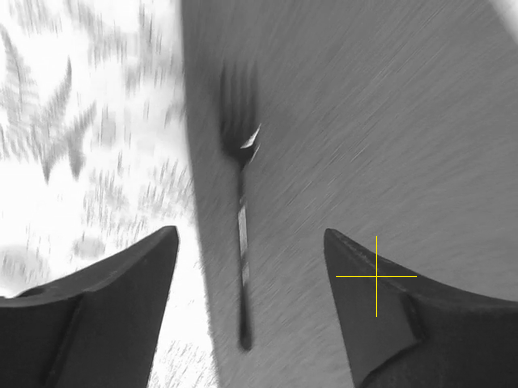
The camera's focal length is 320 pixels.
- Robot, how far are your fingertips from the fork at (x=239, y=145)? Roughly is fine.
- 73 mm
